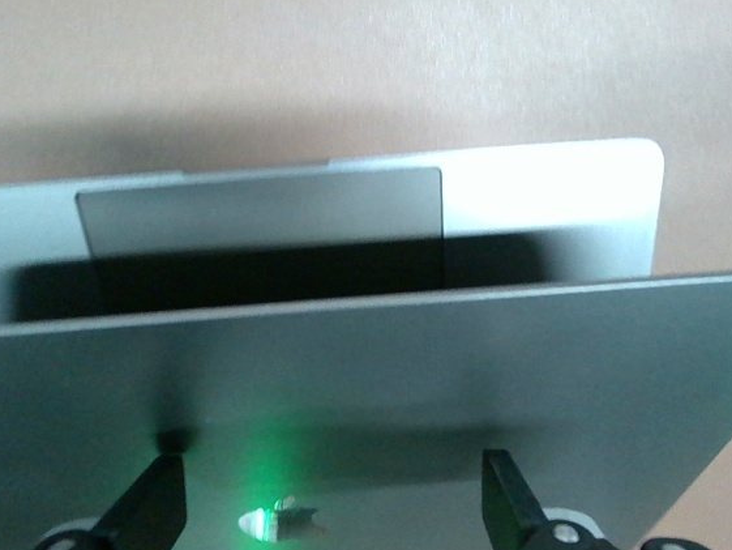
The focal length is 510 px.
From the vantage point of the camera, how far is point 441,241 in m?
0.199

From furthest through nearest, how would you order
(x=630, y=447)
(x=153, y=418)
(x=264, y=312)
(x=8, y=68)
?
(x=8, y=68) > (x=630, y=447) > (x=153, y=418) > (x=264, y=312)

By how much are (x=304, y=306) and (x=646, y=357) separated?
89 mm

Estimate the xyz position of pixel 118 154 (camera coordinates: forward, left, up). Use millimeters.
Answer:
(191, 94, 46)

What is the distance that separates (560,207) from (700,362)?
8.1 cm

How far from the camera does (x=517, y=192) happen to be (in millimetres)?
194

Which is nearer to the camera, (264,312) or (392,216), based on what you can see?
(264,312)

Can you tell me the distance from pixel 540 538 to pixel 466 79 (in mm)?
152

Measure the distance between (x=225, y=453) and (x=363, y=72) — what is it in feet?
0.451

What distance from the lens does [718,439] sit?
0.519 feet

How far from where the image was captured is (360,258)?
0.200 meters

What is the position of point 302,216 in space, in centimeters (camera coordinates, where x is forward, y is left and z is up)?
(19.3, 2.4, 2.2)

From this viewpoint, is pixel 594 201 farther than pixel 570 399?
Yes

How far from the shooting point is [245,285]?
0.201 metres

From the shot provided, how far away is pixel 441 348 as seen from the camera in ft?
0.406

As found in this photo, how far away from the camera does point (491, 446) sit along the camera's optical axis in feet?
0.499

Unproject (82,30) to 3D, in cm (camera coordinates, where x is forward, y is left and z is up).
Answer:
(17.7, 10.0, 8.6)

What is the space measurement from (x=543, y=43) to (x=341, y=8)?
7.5 centimetres

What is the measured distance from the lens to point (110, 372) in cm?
12.0

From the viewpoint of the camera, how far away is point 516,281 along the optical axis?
20.5 cm

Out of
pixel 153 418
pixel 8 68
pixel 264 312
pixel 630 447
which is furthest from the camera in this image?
pixel 8 68

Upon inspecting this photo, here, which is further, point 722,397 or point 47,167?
point 47,167

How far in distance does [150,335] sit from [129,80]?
0.116 m
